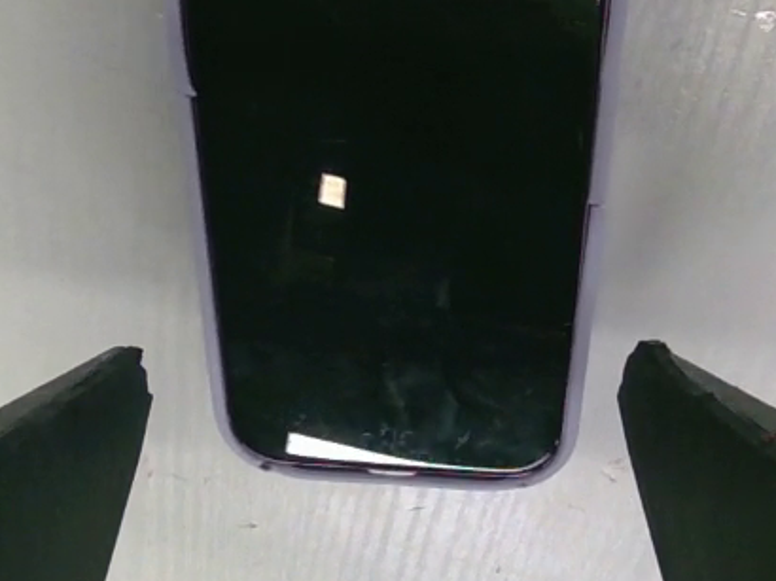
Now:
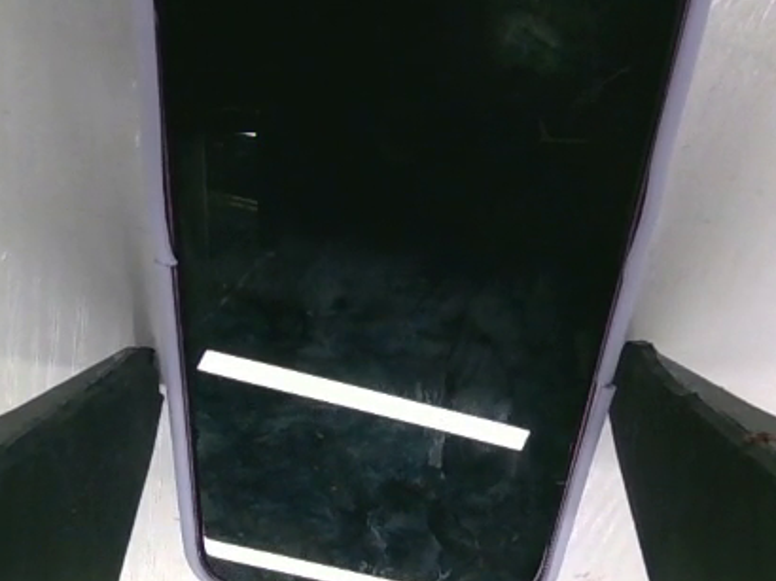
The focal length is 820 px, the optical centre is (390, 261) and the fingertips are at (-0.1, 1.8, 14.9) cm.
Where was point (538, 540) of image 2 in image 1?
[554, 394]
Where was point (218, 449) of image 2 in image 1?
[244, 298]
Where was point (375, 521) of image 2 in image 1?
[391, 374]
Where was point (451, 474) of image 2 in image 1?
[459, 314]
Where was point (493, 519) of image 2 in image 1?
[504, 368]
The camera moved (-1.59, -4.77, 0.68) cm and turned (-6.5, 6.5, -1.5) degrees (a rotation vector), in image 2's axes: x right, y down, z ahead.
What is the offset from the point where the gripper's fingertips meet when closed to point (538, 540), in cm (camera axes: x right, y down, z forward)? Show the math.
In image 1: (554, 394)
Lens distortion: small
Corrected for the turn = (554, 394) rotated by (6.5, -6.5, 1.5) degrees = (455, 301)
Parallax in y = 301 − 540 = -239 px
Pixels from centre = 301 − 261 = 40 px
Depth = (focal length × move down − pixels from centre × move ahead) ÷ parallax = (820 × (-4.77) − 40 × 0.68) ÷ (-239) = (-3911.4 − 27.2) ÷ (-239) = -3938.6 ÷ (-239) = 16.5 cm
Right of the camera = (x − centre x) × depth ÷ focal length = (538 − 390) × 16.5 ÷ 820 = 3.0 cm
Down from the camera = (y − centre y) × depth ÷ focal length = (540 − 261) × 16.5 ÷ 820 = 5.6 cm
Offset = (right, down, depth) − fingertips = (3.0, 5.6, 16.5) − (-0.1, 1.8, 14.9) = (3.1, 3.8, 1.6) cm
Would closing now pinch that exact spot? no
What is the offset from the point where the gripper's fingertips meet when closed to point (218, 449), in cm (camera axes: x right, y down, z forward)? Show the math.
In image 1: (244, 298)
Lens distortion: small
Corrected for the turn = (244, 298) rotated by (6.5, -6.5, 1.5) degrees = (145, 199)
Parallax in y = 199 − 449 = -250 px
Pixels from centre = 199 − 261 = -62 px
Depth = (focal length × move down − pixels from centre × move ahead) ÷ parallax = (820 × (-4.77) − (-62) × 0.68) ÷ (-250) = (-3911.4 − (-42.16)) ÷ (-250) = -3869.24 ÷ (-250) = 15.5 cm
Right of the camera = (x − centre x) × depth ÷ focal length = (218 − 390) × 15.5 ÷ 820 = -3.3 cm
Down from the camera = (y − centre y) × depth ÷ focal length = (449 − 261) × 15.5 ÷ 820 = 3.6 cm
Offset = (right, down, depth) − fingertips = (-3.3, 3.6, 15.5) − (-0.1, 1.8, 14.9) = (-3.2, 1.8, 0.6) cm
Would closing now pinch that exact spot? maybe
